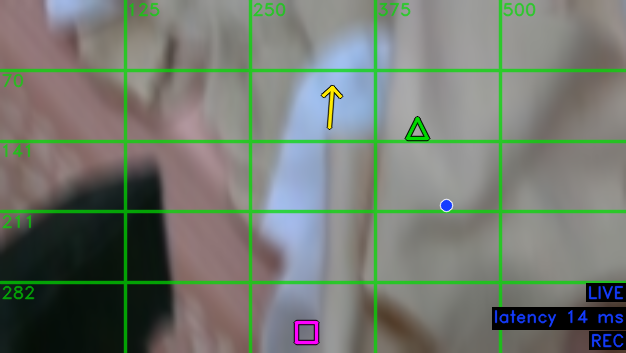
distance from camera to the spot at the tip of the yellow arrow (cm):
20.4
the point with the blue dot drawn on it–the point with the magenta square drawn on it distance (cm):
6.6
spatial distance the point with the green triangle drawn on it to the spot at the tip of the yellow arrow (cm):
4.7
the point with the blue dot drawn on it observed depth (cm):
15.9
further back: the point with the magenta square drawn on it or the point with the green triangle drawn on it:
point with the magenta square drawn on it
